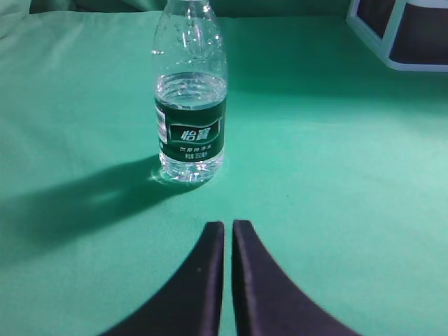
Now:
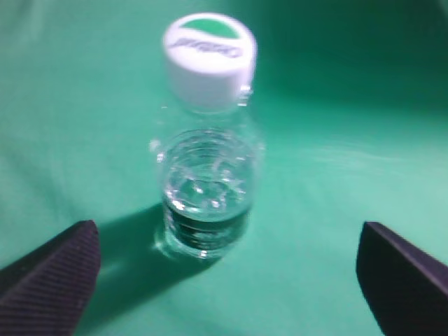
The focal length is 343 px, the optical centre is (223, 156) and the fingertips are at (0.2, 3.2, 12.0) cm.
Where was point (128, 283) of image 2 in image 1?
[129, 199]
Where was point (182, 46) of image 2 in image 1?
out of view
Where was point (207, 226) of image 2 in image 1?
[191, 120]
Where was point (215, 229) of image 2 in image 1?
[197, 124]
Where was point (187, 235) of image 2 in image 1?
[177, 140]
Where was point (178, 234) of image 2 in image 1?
[170, 145]
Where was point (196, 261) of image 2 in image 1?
[185, 185]
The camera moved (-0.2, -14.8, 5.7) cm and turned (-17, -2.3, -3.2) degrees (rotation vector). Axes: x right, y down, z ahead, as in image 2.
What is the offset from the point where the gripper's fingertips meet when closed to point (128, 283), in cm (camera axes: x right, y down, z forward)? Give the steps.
Match in image 1: (129, 199)
Lens distortion: small
Corrected for the turn = (129, 199) rotated by (17, 2.3, 3.2) degrees = (144, 92)
Parallax in y = 92 - 283 = -191 px
Pixels from centre = 92 - 156 = -64 px
Depth = (focal length * move down - pixels from centre * move ahead) / parallax = (343 * (-14.8) - (-64) * 5.7) / (-191) = (-5076.4 - (-364.8)) / (-191) = -4711.6 / (-191) = 24.7 cm
Right of the camera = (x - centre x) * depth / focal length = (128 - 223) * 24.7 / 343 = -6.8 cm
Down from the camera = (y - centre y) * depth / focal length = (283 - 156) * 24.7 / 343 = 9.1 cm
From the fingertips = (right, down, depth) - fingertips = (-6.8, 9.1, 24.7) - (0.2, 3.2, 12.0) = (-7.0, 5.9, 12.7) cm
Between the fingers? no
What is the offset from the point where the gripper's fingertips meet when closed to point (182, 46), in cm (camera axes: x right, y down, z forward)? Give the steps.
Match in image 1: out of view, so can't triangulate
Depth: about 11.8 cm
Right of the camera = (x - centre x) * depth / focal length = (182 - 223) * 11.8 / 343 = -1.4 cm
Down from the camera = (y - centre y) * depth / focal length = (46 - 156) * 11.8 / 343 = -3.8 cm
From the fingertips = (right, down, depth) - fingertips = (-1.4, -3.8, 11.8) - (0.2, 3.2, 12.0) = (-1.6, -7.0, -0.2) cm
Between the fingers? no
